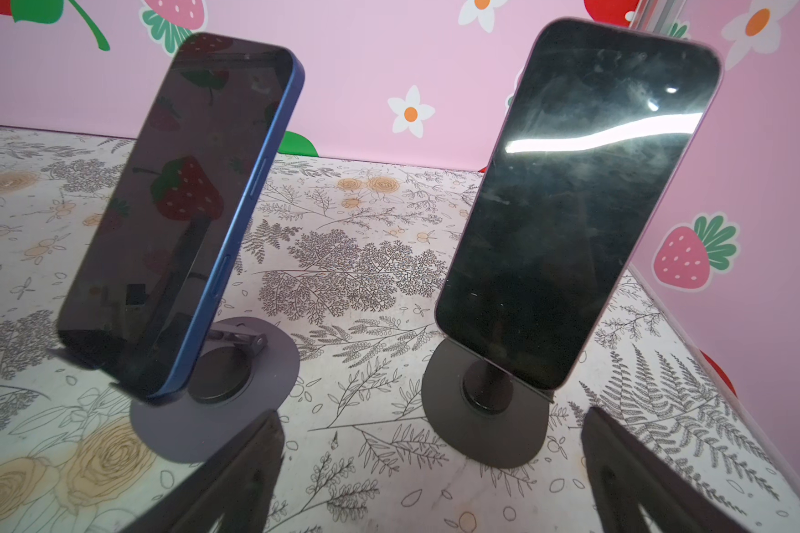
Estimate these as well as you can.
From the tips of the fingers, how far is it to the stand at (484, 412) (centimeters)?
~11.0 cm.
The phone at (615, 91) sits on which side of the fingers, left or right?
Right.
depth from camera for the phone at (615, 91)
(in centimeters)
~12.2 cm.
From the hand camera, give the phone at (615, 91)'s vertical offset from the gripper centerline. (in centimeters)
Up by 8.6 cm.
